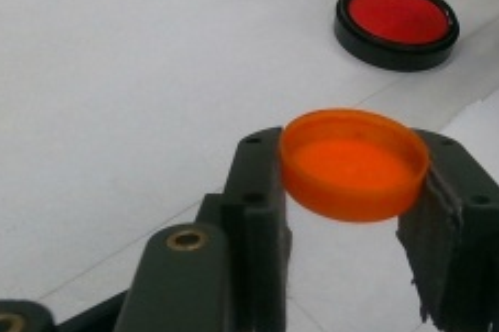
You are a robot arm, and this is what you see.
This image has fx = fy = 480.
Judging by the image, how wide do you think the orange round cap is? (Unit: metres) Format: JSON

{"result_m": 0.032}

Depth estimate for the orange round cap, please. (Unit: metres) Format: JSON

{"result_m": 0.111}

